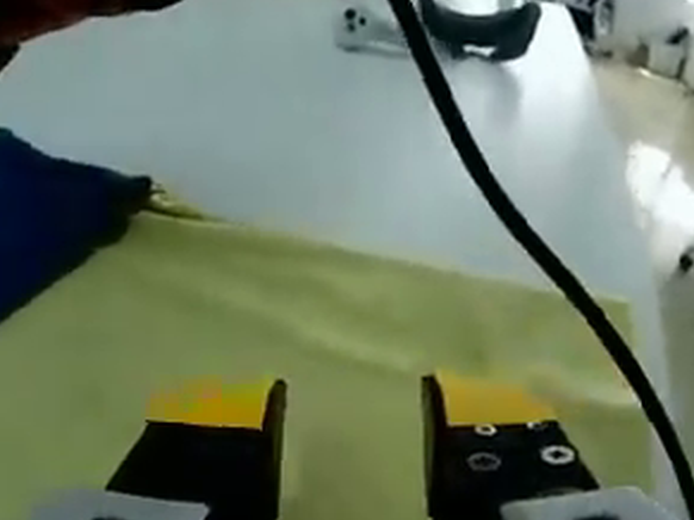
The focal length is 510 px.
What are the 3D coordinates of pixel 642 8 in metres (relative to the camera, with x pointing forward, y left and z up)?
(4.154, -3.146, 2.464)

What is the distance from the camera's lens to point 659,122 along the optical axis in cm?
308.8

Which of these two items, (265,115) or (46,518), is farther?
(265,115)

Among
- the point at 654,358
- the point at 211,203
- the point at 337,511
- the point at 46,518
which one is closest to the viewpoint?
the point at 46,518

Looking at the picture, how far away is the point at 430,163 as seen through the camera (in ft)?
1.09

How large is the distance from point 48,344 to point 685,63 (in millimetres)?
5673

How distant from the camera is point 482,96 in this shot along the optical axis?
1.543 feet

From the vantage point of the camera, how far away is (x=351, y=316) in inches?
8.23

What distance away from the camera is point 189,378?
6.80 inches

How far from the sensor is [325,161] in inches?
12.60

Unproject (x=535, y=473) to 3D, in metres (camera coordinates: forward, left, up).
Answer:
(0.078, -0.031, -0.038)

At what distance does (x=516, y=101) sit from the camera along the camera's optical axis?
0.47 m

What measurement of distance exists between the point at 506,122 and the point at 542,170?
0.301ft

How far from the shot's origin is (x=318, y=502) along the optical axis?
14.1 centimetres

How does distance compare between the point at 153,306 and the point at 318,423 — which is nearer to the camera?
the point at 318,423

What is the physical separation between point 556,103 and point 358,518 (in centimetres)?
46.8

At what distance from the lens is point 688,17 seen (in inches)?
156.07

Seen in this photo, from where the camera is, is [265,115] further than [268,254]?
Yes

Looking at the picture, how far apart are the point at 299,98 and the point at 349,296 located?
0.25 meters

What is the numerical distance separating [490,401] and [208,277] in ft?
0.48

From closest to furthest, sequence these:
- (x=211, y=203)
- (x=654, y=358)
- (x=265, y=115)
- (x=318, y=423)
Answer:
(x=318, y=423) → (x=654, y=358) → (x=211, y=203) → (x=265, y=115)

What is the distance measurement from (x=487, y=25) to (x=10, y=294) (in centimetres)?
62.3

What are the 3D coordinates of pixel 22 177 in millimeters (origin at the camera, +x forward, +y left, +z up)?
(242, 184, 38)
